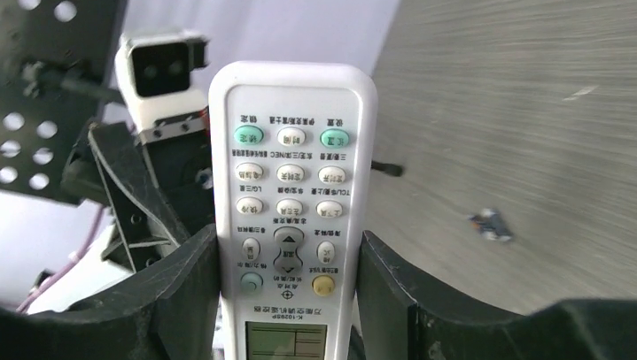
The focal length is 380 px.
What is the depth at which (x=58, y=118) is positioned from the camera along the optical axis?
0.545m

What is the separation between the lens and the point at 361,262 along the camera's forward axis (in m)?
0.129

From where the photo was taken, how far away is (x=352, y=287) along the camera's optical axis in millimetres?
130

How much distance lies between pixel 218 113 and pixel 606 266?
1.057ft

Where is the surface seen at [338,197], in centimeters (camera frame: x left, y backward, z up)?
(-0.6, -11.9, -0.6)

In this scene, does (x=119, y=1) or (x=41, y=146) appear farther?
(x=41, y=146)

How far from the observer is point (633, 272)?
0.282 metres

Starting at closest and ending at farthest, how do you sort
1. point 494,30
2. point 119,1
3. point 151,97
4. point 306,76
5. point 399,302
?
point 399,302 → point 306,76 → point 151,97 → point 494,30 → point 119,1

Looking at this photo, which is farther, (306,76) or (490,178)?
(490,178)

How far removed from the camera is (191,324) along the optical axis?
97 millimetres

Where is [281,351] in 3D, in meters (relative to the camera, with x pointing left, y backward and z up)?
(0.014, -0.138, -0.063)

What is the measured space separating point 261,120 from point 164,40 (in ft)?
0.621

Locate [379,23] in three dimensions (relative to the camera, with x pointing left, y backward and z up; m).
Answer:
(-0.118, -0.758, 0.305)

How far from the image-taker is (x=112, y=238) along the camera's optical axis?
1.238 feet

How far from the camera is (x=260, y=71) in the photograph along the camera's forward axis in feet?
0.349

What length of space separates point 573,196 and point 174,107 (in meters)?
0.335

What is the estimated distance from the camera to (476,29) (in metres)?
0.503

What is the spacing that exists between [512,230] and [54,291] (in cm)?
49.7

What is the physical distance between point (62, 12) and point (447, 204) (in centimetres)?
56.2

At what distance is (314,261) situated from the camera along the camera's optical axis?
0.412 feet

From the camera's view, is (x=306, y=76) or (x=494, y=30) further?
(x=494, y=30)

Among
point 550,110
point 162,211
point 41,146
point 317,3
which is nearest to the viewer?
point 162,211

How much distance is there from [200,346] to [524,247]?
341 millimetres
